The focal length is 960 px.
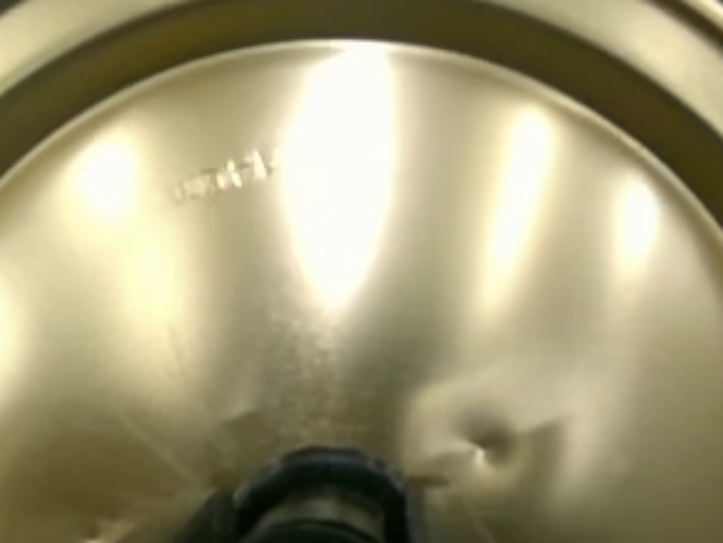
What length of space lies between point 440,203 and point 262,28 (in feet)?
0.134

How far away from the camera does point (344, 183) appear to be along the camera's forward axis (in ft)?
0.508

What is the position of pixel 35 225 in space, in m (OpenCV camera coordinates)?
(-0.053, -0.007, 0.161)

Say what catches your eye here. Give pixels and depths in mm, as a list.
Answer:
- lid (363, 188): 155 mm

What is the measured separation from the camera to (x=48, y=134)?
0.161m

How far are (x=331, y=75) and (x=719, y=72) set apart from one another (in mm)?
62

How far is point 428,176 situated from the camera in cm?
15.5

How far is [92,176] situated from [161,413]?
0.040 metres

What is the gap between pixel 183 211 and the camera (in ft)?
0.515

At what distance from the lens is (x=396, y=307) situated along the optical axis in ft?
0.502

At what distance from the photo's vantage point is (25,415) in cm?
15.7

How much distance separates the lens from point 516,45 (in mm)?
154

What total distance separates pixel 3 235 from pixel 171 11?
1.81 inches

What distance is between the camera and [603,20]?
0.150m

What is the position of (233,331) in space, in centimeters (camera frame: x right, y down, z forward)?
(-2.0, 1.0, 15.4)
